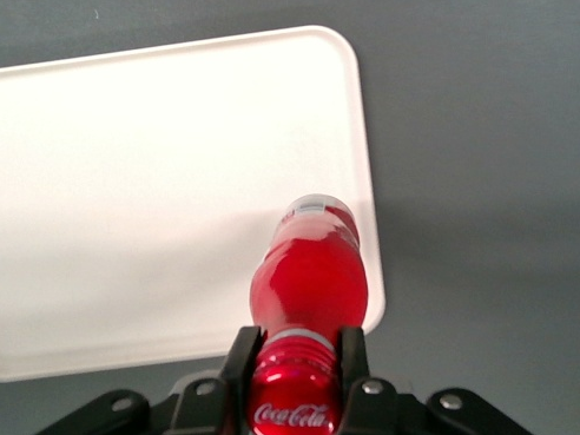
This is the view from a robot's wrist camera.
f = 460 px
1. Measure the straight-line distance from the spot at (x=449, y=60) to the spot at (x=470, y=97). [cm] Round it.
4cm.
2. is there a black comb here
Nope.
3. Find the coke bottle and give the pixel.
(x=308, y=279)
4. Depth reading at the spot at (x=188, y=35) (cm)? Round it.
37cm.
